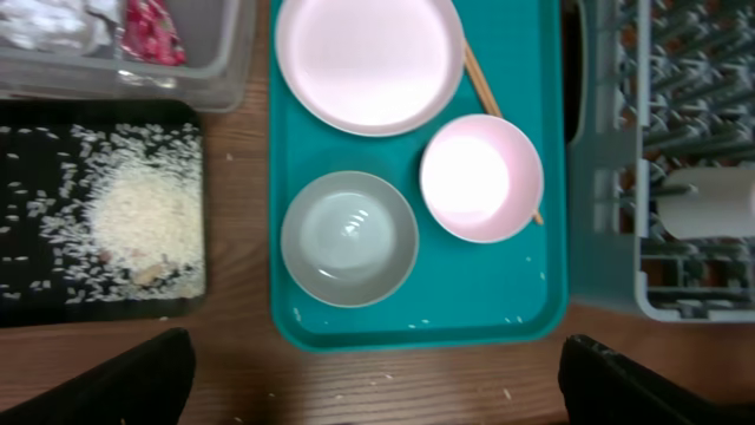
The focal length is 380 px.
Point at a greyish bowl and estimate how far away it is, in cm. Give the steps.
Pixel: (349, 237)
Edges: (281, 239), (418, 239)
Apparent span = 418 - 281 = 137 px
Physical span ≈ 12.8 cm
Distance from the camera = focal length × physical span / apparent span = 380 × 12.8 / 137 = 35.5 cm
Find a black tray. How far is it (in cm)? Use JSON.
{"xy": [24, 308], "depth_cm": 34.2}
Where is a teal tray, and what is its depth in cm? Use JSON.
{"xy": [543, 294], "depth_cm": 41.1}
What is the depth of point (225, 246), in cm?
37.1
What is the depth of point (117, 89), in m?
0.312
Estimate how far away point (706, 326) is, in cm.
43.8
